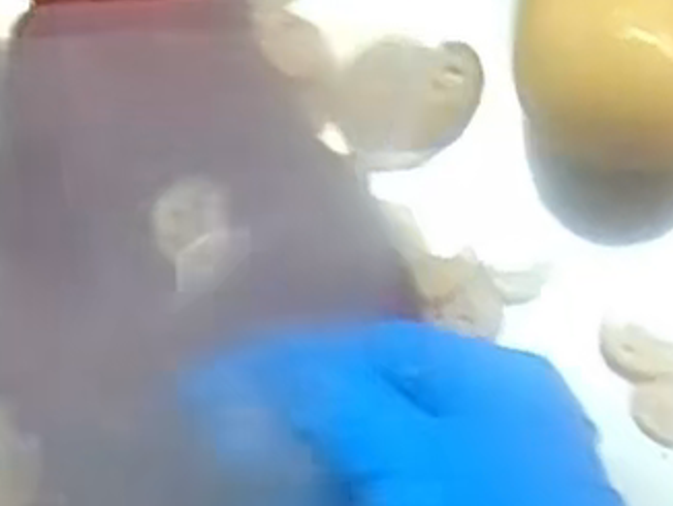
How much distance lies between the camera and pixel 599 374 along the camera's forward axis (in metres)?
0.458

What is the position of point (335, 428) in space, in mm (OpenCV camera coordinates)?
(0, 43, 360)

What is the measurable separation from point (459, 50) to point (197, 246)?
11.6cm

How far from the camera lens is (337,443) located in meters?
0.356

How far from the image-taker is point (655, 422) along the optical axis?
1.475 feet

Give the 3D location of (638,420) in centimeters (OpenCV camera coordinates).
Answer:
(9.5, 5.2, 45.1)

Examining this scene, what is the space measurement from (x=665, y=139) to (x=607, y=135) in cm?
1.8

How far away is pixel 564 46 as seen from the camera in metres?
0.428

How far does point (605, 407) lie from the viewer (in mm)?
454

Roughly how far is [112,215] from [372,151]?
0.296 ft

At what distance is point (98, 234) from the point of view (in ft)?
1.479

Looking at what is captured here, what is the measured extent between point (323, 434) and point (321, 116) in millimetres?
155

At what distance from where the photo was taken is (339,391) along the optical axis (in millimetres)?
366

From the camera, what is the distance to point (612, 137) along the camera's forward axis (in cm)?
43.6

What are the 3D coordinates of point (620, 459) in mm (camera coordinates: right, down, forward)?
(89, 65, 450)

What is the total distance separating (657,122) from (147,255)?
0.157 metres

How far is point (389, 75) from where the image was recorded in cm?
49.1

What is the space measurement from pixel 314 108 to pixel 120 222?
0.259ft
